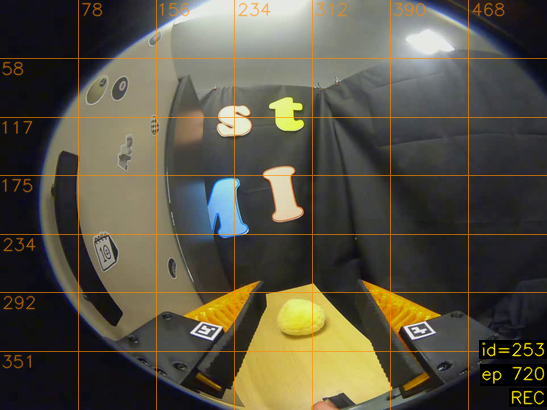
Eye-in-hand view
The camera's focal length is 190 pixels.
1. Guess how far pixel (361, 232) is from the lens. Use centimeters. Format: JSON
{"estimate_cm": 73.0}
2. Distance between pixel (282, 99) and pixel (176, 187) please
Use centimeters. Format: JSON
{"estimate_cm": 84.8}
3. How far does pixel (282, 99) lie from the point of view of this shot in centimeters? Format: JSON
{"estimate_cm": 87.2}
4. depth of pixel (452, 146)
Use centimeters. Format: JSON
{"estimate_cm": 37.8}
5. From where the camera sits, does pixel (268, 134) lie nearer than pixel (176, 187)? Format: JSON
{"estimate": false}
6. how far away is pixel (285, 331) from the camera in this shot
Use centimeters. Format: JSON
{"estimate_cm": 42.6}
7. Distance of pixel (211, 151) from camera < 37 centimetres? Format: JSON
{"estimate": false}
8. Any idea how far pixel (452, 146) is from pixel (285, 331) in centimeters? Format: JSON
{"estimate_cm": 91.3}
